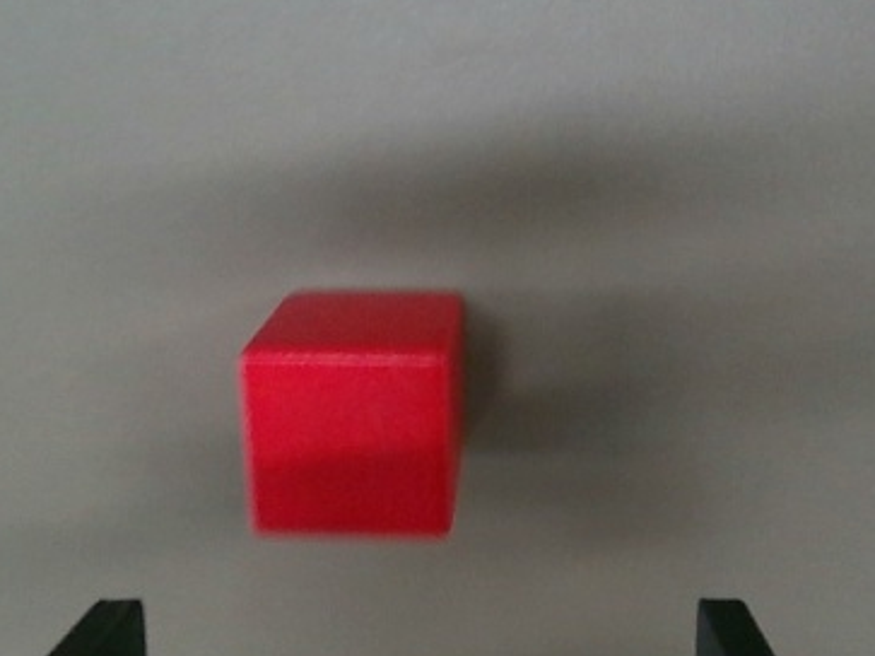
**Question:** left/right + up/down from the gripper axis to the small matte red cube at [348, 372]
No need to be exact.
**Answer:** Left by 2 centimeters and up by 4 centimeters.

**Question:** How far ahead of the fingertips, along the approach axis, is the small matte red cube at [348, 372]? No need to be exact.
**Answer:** Roughly 4 centimeters.

